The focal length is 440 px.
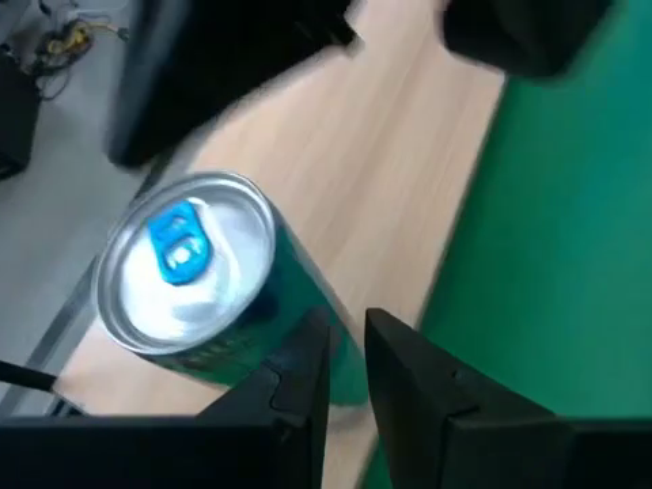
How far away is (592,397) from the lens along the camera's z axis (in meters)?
0.22

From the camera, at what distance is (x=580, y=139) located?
29.4 centimetres

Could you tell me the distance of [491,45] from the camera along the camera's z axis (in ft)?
0.32

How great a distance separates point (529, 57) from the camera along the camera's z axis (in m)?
0.09

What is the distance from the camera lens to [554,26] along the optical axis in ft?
0.25

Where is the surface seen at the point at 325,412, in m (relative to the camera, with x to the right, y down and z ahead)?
(0.000, 0.031, 0.082)

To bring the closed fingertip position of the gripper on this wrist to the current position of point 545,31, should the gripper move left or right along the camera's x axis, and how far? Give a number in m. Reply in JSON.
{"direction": "right", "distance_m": 0.032}

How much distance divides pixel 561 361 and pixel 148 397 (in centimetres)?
22.5

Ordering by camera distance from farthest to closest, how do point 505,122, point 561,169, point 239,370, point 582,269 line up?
point 505,122 > point 561,169 > point 582,269 > point 239,370

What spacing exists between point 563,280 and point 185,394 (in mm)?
221

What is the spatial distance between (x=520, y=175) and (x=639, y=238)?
7.6cm

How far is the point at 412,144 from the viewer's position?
27.8cm

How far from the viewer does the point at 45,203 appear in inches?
70.94

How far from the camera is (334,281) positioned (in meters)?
0.24

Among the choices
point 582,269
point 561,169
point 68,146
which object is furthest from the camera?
point 68,146

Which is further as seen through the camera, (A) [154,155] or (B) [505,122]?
(B) [505,122]

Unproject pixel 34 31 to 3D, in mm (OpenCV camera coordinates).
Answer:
(-1735, -1265, 2526)

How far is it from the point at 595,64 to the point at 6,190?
231.3 centimetres

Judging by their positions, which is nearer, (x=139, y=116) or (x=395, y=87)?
(x=139, y=116)

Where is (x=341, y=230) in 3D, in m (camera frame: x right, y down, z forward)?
(0.009, -0.008, 0.261)

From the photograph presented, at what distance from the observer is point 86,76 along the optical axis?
2.20 m

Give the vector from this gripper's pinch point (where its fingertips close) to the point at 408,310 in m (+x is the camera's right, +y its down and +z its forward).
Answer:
(0.036, 0.013, 0.116)

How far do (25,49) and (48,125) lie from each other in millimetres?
757

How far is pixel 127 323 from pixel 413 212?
0.595ft

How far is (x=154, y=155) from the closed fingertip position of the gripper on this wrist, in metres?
0.08

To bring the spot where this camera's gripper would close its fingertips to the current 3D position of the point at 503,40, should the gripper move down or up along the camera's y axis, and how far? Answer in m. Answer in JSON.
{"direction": "up", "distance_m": 0.064}
